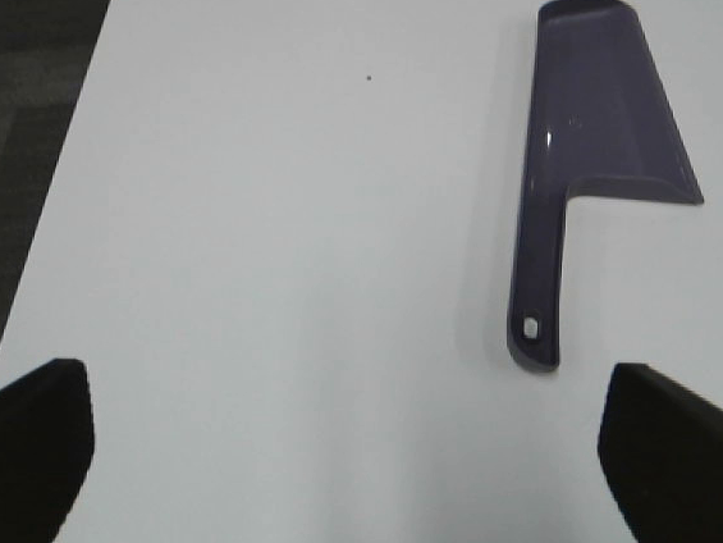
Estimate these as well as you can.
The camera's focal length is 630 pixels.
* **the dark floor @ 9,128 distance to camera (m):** 1.63
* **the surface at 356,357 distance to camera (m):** 0.39
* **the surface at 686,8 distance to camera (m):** 0.52
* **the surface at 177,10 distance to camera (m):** 0.59
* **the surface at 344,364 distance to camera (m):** 0.39
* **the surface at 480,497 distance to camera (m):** 0.34
